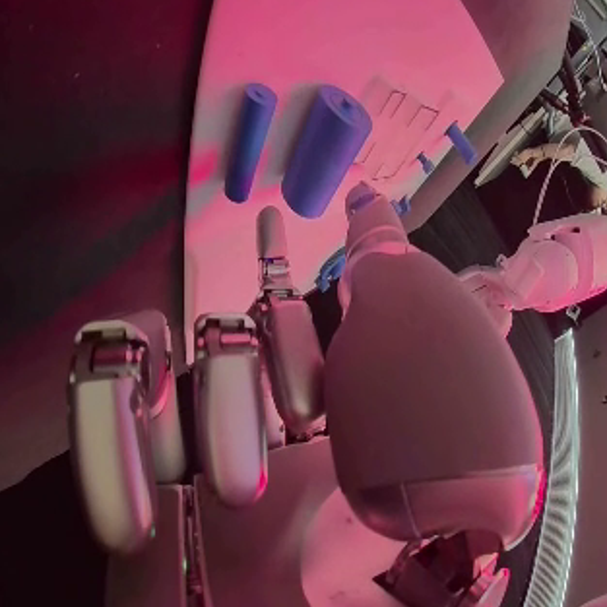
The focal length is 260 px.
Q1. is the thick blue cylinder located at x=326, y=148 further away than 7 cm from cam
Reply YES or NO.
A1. YES

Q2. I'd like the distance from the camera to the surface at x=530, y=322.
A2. Somewhere near 199.9 cm.

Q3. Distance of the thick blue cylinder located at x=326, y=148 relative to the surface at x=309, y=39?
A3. About 4.3 cm apart.

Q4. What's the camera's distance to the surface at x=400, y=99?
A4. The camera is 13.8 cm from the surface at x=400, y=99.

